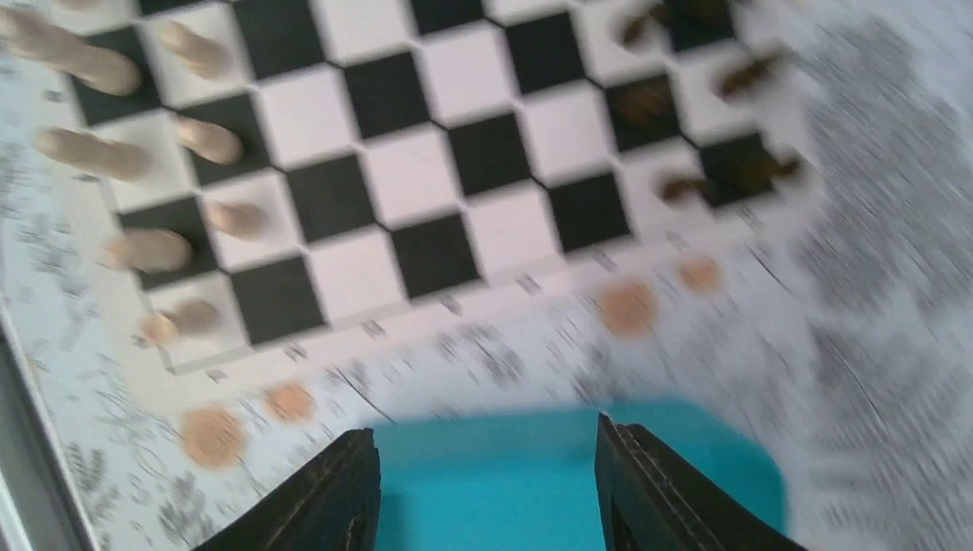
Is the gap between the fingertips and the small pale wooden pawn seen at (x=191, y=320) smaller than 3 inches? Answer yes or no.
No.

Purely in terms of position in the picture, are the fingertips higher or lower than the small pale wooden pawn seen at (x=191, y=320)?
Lower.

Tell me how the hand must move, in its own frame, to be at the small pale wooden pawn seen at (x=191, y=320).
Left: 5.3 inches, down: 1.4 inches and forward: 4.3 inches.

